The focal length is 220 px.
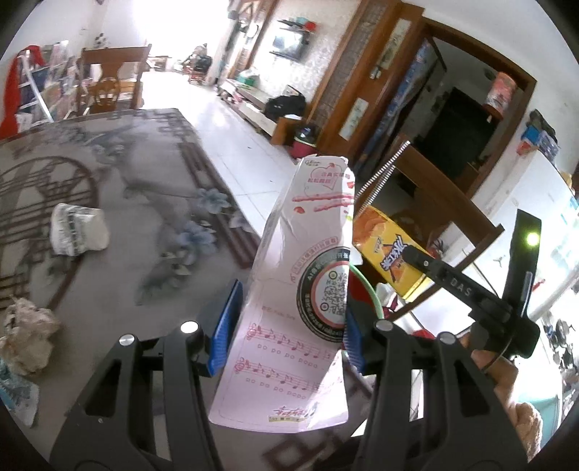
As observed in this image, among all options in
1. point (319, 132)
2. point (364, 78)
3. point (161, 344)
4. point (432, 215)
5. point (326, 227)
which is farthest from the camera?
point (319, 132)

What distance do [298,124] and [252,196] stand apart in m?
1.319

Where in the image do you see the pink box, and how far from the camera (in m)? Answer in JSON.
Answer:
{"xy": [307, 290], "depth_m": 0.092}

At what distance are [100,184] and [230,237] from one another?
0.254 metres

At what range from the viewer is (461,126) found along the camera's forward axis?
99.21 inches

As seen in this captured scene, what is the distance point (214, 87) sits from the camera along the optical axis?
3.797m

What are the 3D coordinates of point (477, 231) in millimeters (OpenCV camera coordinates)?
(515, 10, 445)

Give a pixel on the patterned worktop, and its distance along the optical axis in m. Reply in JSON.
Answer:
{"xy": [126, 261], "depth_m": 0.218}

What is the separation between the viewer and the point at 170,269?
24.0 centimetres

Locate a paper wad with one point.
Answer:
[25,337]

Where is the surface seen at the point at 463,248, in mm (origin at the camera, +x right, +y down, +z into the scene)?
(1222, 145, 1197)

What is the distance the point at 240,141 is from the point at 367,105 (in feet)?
4.682

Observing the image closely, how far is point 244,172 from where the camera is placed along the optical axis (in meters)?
1.898

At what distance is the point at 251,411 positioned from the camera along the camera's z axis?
6.6cm

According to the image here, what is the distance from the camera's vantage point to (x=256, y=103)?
2662mm

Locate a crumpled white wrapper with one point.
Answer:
(77, 230)

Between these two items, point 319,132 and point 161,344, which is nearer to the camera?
point 161,344

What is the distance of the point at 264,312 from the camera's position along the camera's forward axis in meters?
0.088

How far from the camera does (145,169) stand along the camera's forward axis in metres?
0.343

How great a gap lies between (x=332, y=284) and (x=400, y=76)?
2457 mm

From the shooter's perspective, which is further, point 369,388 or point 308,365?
point 369,388
